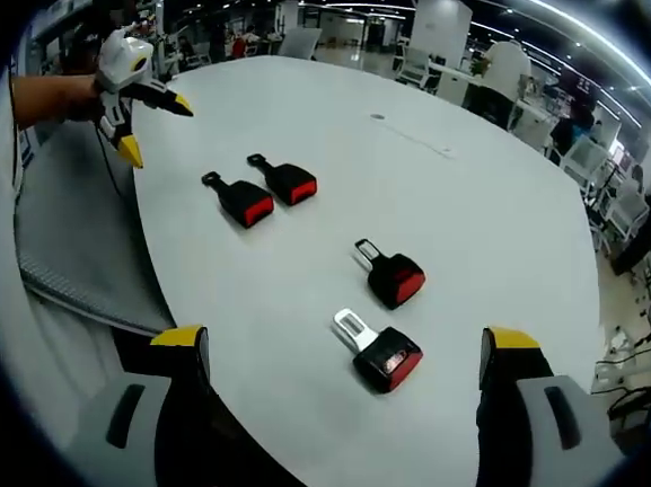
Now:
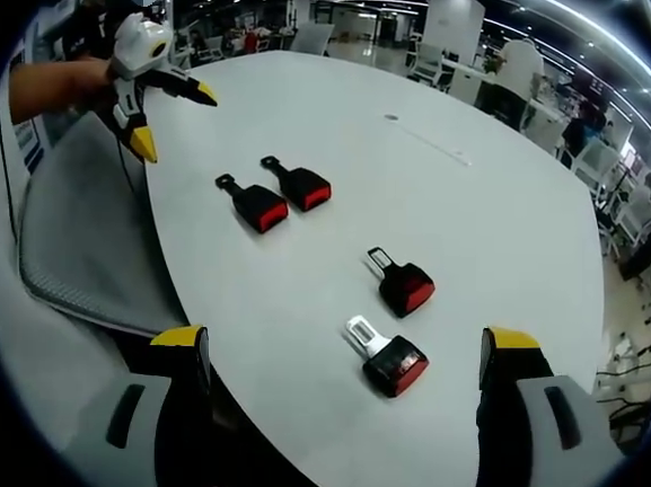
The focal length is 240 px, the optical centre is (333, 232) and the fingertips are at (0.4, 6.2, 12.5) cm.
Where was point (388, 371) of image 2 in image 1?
[381, 365]
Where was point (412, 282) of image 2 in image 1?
[402, 272]
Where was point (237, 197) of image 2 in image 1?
[223, 193]
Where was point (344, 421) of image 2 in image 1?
[336, 418]
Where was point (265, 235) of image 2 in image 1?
[251, 229]
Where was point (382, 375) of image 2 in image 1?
[374, 369]
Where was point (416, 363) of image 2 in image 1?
[410, 355]
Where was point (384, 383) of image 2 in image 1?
[376, 378]
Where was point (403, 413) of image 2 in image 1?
[398, 408]
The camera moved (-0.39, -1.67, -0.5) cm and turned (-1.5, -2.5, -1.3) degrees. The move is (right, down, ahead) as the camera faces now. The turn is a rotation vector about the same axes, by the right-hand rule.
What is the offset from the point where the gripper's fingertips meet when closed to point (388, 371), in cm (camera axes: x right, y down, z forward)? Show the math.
Match in image 1: (381, 365)
Lens distortion: too large to triangulate
Depth ≈ 19.1 cm
Right of the camera ≈ 5.1 cm
Down from the camera ≈ 12.9 cm
From the fingertips = (right, down, depth) − fingertips = (5.1, 12.9, 19.1) − (0.4, 6.2, 12.5) = (4.7, 6.7, 6.6) cm
Between the fingers? no
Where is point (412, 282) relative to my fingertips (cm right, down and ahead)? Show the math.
Match in image 1: (402, 272)
Lens distortion: too large to triangulate
Depth ≈ 25.2 cm
Right of the camera ≈ 8.7 cm
Down from the camera ≈ 5.6 cm
From the fingertips = (right, down, depth) − fingertips = (8.7, 5.6, 25.2) − (0.4, 6.2, 12.5) = (8.3, -0.6, 12.7) cm
Between the fingers? no
